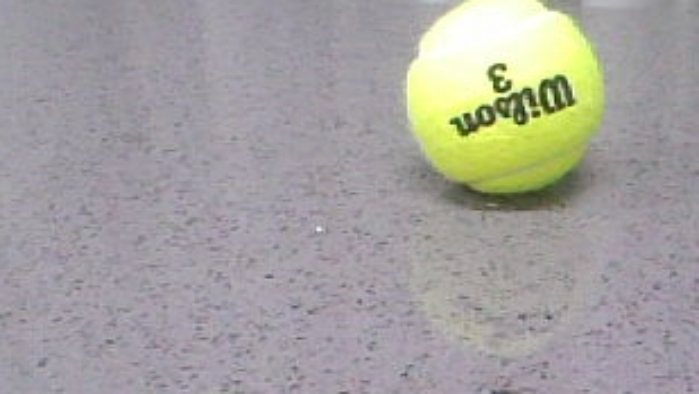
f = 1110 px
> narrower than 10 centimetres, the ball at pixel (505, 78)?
yep
